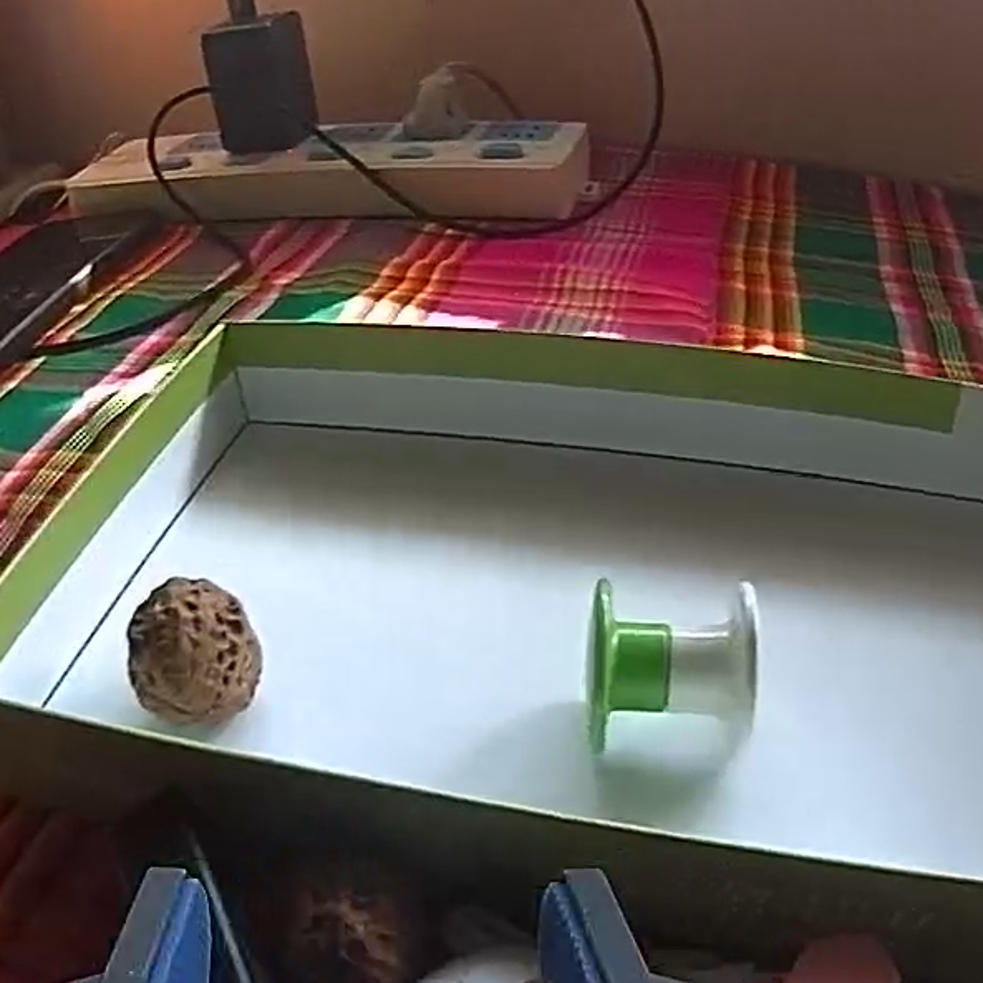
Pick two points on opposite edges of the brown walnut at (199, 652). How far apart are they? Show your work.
Physical size ≈ 2.8 cm
Edge pixels: (126, 652), (262, 652)
Apparent size = 262 - 126 = 136 px
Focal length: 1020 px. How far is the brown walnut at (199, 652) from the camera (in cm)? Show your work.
Depth = focal length × physical size / apparent size = 1020 × 2.8 / 136 = 21.0 cm
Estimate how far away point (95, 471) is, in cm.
23.3
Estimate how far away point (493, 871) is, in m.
0.16
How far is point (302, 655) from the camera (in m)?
0.23
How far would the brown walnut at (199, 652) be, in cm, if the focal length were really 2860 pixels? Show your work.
Depth = focal length × physical size / apparent size = 2860 × 2.8 / 136 = 58.9 cm
